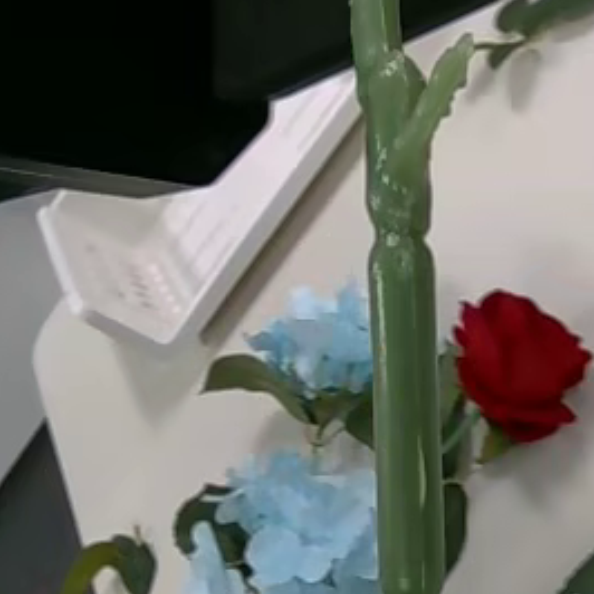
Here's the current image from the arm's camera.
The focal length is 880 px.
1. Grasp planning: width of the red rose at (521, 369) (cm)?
around 7.3 centimetres
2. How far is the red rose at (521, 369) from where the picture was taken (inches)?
around 18.9 inches
